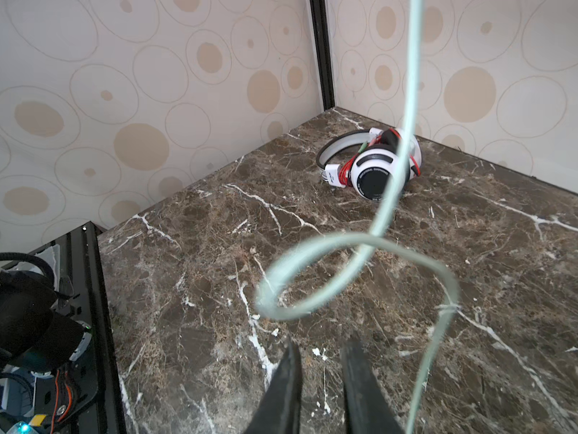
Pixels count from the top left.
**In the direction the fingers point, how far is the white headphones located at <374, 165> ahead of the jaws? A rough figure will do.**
34 cm

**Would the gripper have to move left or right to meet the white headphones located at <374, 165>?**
right

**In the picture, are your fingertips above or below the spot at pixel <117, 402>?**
above

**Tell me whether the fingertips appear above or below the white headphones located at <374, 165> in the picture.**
below

